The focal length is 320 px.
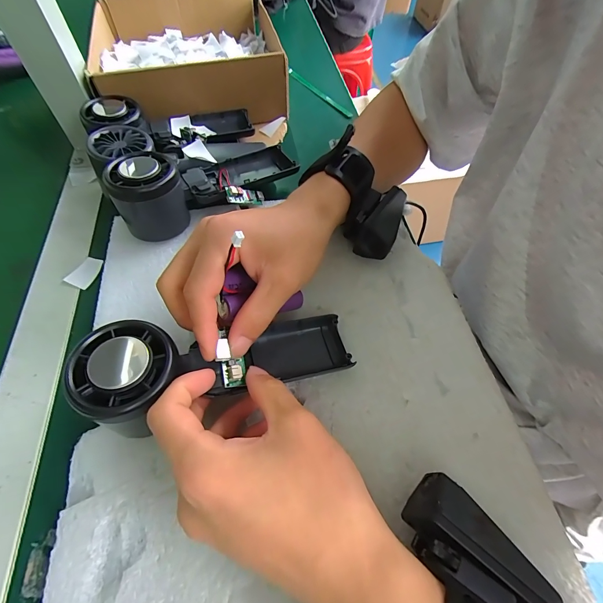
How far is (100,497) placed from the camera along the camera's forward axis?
18.7 cm

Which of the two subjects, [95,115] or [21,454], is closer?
[21,454]

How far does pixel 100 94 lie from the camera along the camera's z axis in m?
0.332

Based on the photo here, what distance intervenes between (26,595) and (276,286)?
0.695ft

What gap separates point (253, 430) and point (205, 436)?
0.204ft

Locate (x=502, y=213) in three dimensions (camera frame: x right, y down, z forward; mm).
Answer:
(147, -64, 237)

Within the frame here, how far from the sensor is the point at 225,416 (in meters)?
0.199

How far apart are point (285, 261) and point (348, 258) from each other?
0.100m

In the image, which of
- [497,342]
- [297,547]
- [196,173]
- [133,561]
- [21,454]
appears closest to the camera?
[297,547]

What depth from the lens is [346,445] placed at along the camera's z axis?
0.684ft

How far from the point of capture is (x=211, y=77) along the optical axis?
34.4 centimetres

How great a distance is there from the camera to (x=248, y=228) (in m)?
0.187

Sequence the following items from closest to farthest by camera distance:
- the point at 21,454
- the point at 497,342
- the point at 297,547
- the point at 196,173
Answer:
the point at 297,547
the point at 21,454
the point at 497,342
the point at 196,173

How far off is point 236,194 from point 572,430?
1.039ft

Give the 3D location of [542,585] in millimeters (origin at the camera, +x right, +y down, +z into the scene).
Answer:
(112, 133, 151)

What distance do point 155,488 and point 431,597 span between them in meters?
0.151

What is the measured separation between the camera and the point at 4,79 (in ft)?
1.468

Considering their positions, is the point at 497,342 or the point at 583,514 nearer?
the point at 497,342

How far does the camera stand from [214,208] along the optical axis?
0.311 m

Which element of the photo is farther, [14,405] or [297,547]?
[14,405]

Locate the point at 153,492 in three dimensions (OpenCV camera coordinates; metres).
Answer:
(-0.086, 0.111, 0.190)

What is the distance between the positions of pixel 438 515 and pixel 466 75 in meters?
0.302

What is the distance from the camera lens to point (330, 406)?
22.0cm
